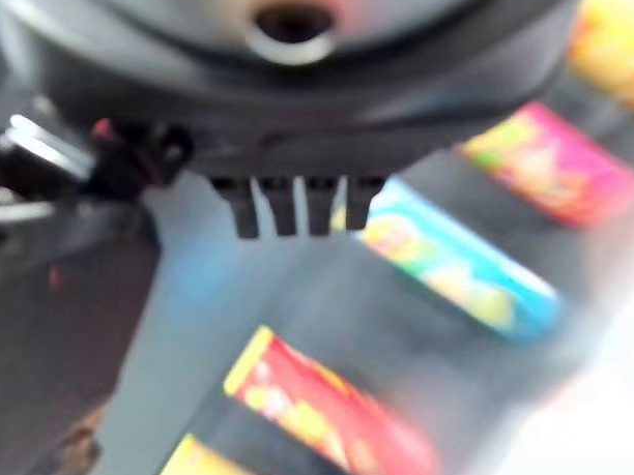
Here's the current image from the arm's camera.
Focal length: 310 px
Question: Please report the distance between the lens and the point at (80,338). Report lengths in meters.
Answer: 0.065

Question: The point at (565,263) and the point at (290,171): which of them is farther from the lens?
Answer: point at (565,263)

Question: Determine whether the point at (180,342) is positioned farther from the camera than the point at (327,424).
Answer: Yes.

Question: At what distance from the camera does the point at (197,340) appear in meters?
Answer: 0.414

